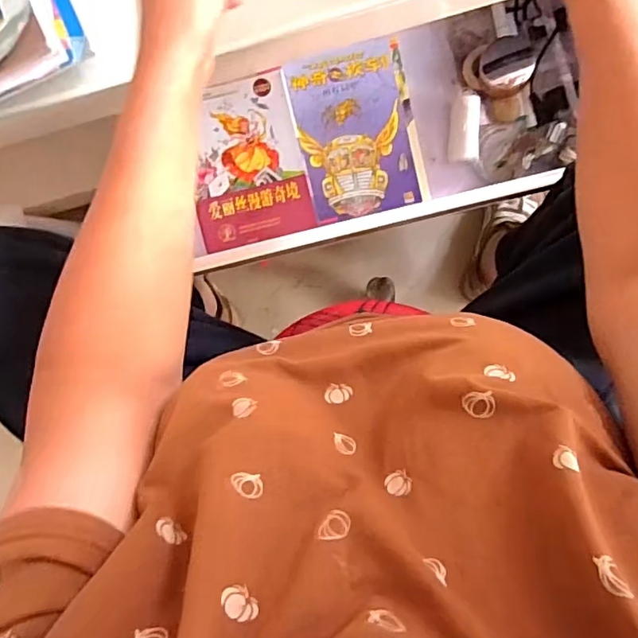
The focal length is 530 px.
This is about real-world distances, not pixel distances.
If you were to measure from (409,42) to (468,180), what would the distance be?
0.645ft

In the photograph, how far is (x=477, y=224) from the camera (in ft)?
2.86

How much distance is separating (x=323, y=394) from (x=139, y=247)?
0.515 feet

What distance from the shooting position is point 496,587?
0.686 ft

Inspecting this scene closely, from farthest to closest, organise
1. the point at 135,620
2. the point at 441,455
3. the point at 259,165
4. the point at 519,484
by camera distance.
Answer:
the point at 259,165
the point at 441,455
the point at 519,484
the point at 135,620

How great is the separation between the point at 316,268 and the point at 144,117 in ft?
1.93

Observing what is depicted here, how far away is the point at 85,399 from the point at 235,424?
0.337 ft

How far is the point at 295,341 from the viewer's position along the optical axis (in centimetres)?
35.8

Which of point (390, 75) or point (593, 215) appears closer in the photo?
point (593, 215)

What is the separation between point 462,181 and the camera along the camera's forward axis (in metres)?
0.71

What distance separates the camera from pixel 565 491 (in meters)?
0.21

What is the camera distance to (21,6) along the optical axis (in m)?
0.43

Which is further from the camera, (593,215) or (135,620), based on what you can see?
(593,215)

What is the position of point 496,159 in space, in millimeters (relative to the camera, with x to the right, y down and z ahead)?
(231, -207, 690)

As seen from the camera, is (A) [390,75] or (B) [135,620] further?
(A) [390,75]

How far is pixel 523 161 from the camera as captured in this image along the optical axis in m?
0.68

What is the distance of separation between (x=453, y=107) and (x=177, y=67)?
449mm

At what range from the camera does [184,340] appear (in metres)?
0.39

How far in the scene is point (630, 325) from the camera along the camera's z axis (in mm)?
333

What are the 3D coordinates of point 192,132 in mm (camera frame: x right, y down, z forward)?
(-87, -128, 365)

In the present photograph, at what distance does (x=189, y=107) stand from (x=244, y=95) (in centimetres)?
35.0

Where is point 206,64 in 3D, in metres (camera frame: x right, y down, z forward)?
(-0.075, -0.170, 0.355)

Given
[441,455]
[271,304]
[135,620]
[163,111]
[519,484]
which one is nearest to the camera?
[135,620]
